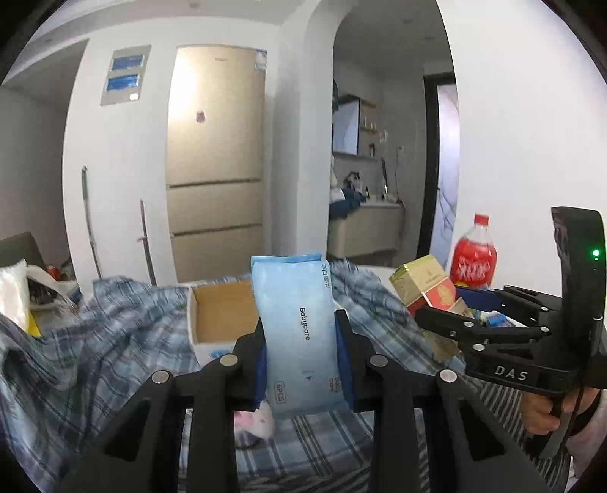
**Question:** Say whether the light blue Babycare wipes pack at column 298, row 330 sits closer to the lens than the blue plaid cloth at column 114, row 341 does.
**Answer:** yes

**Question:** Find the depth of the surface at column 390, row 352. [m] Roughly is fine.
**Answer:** 0.32 meters

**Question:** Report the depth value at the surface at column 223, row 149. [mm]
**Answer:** 1050 millimeters

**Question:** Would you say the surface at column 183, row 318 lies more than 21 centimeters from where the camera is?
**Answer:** yes

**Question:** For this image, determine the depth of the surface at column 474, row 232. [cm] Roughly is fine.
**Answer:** 34 centimeters

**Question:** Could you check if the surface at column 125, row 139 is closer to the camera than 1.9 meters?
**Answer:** yes

